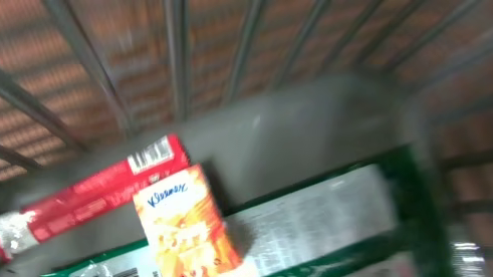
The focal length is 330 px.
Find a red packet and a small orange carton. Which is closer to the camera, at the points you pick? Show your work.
Red packet: at (75, 196), depth: about 23.3 cm
Small orange carton: at (183, 230), depth: about 20.5 cm
Comparison: 20.5 < 23.3
Answer: small orange carton
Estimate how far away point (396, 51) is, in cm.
22.8
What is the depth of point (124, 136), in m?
0.228
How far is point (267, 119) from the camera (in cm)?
25.1
